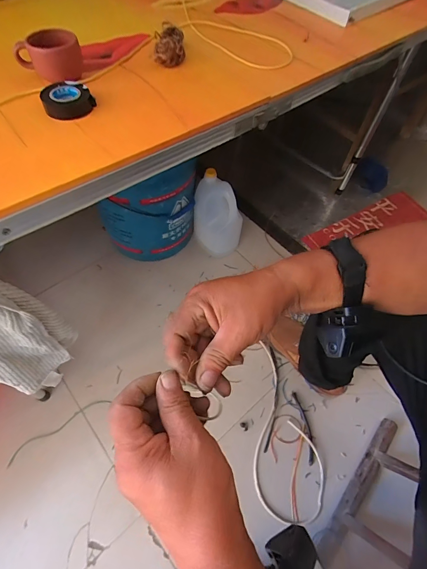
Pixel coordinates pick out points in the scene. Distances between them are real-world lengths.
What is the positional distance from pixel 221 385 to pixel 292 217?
833 mm

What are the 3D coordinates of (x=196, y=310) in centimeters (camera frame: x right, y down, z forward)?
(-1.5, 2.3, 26.6)

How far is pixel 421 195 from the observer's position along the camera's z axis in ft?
3.845

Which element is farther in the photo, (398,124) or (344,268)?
(398,124)

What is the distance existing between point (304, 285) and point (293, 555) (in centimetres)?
21.3

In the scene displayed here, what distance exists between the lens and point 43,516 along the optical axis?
1.967 ft

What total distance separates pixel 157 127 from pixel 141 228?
17.30 inches

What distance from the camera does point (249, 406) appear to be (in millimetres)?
718

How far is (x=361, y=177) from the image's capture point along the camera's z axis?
3.540ft

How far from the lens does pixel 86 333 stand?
0.776 metres

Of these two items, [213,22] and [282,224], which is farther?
[282,224]

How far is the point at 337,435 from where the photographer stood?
71.0cm

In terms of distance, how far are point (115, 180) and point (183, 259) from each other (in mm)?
557

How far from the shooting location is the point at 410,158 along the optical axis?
1134 millimetres

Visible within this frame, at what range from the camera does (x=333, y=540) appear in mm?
594

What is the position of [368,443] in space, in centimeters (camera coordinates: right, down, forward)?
(35.5, 36.4, 69.7)

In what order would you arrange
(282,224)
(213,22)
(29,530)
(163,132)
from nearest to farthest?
(163,132), (213,22), (29,530), (282,224)

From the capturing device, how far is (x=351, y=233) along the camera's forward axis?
0.997m

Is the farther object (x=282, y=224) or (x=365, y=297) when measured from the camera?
(x=282, y=224)

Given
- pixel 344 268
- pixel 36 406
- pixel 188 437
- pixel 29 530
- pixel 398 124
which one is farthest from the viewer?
pixel 398 124

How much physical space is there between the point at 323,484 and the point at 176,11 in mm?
966

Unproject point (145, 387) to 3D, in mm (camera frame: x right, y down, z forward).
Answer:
(-55, 84, 247)

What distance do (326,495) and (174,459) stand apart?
60.1 cm
